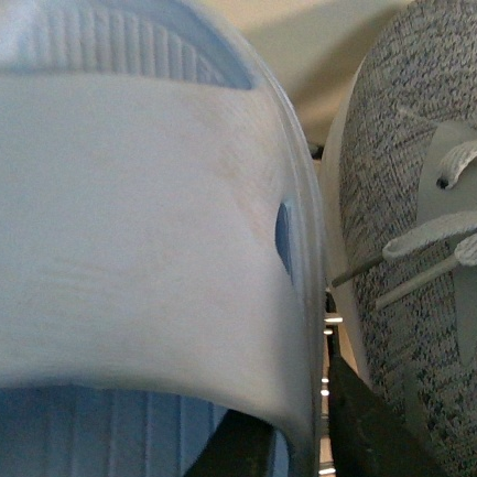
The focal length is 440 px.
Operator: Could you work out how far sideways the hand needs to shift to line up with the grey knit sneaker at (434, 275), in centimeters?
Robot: 2.9 centimeters to the right
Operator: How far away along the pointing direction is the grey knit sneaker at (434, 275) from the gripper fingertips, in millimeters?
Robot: ~9 millimeters
